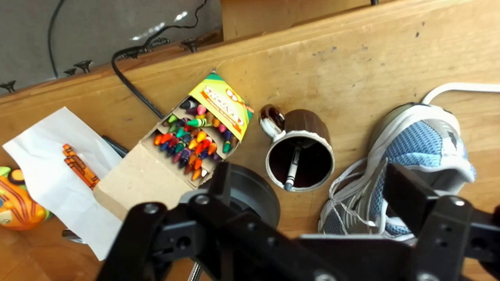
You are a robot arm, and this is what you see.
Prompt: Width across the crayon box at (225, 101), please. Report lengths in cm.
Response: 7.6

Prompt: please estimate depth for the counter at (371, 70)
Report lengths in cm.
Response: 33.2

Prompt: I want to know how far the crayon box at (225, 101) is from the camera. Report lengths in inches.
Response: 13.1

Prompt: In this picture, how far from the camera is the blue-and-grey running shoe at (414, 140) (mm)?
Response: 292

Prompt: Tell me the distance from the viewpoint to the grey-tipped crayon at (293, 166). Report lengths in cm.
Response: 32.0

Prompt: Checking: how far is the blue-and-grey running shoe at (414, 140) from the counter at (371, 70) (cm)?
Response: 9.5

